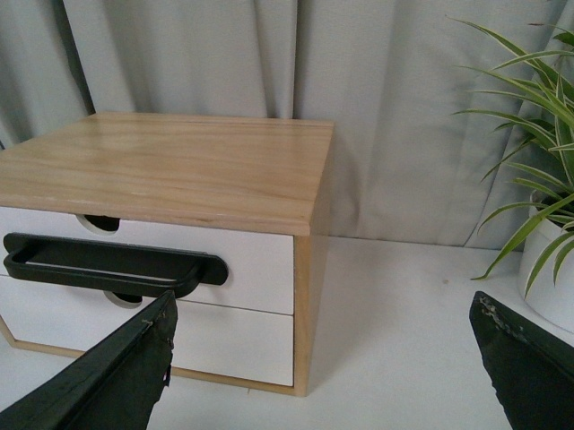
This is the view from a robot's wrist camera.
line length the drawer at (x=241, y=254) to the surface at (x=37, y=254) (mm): 182
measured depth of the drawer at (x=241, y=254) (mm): 275
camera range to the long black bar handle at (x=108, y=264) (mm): 292
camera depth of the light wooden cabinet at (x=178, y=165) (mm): 347
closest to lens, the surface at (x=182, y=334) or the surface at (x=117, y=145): surface at (x=182, y=334)
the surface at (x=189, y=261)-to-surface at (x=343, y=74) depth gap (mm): 174
